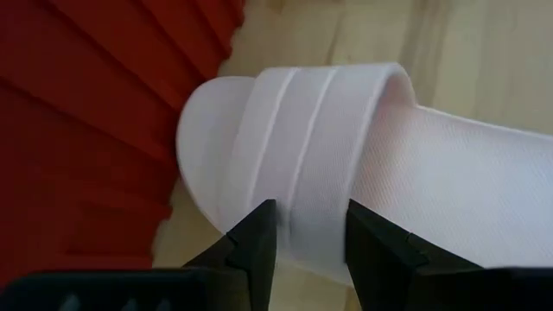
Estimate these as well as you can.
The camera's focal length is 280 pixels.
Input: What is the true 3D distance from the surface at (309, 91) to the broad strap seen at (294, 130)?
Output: 18 millimetres
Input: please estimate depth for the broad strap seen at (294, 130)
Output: 110 millimetres
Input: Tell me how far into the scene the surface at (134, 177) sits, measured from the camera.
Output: 150 millimetres
